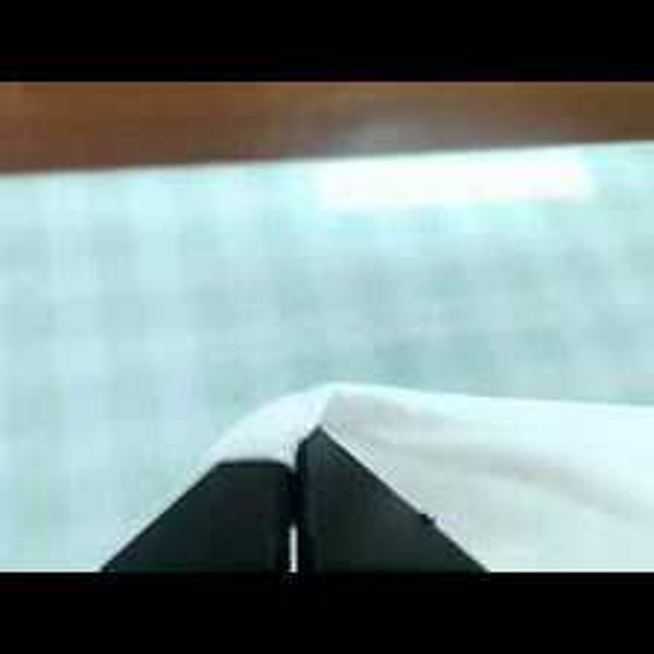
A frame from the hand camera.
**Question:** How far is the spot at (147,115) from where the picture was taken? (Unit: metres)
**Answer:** 0.703 m.

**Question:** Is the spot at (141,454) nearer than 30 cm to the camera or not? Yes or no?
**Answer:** No.

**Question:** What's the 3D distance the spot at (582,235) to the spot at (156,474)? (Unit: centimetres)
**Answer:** 49.9 cm.

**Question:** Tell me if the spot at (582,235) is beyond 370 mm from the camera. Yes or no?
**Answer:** Yes.

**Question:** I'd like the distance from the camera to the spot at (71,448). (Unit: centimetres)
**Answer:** 54.6 cm.

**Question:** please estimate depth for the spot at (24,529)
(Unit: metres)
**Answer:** 0.512 m.

